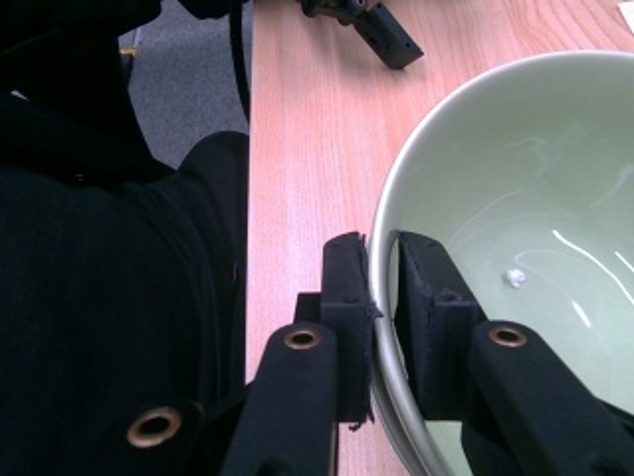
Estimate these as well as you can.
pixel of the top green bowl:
569,199
